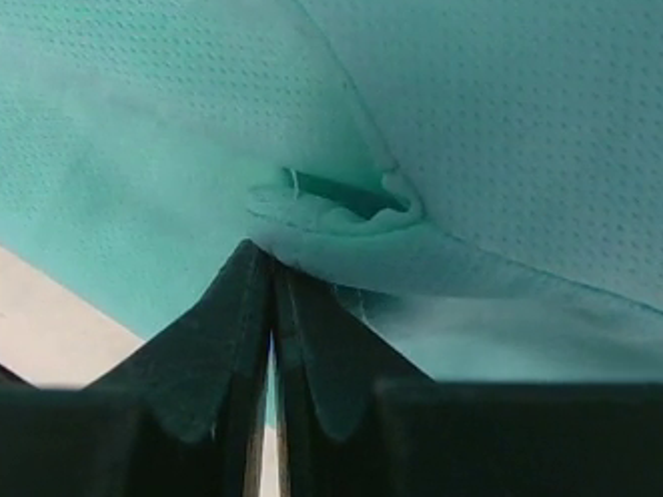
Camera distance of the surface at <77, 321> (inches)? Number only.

7.9

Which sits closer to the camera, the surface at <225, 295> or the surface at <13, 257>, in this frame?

surface at <225, 295>

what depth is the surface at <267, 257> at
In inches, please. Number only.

5.5

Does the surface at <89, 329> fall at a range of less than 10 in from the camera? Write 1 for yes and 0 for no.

1

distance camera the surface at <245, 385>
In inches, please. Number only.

3.7

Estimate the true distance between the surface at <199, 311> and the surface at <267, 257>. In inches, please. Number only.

1.4

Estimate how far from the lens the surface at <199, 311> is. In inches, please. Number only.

4.2

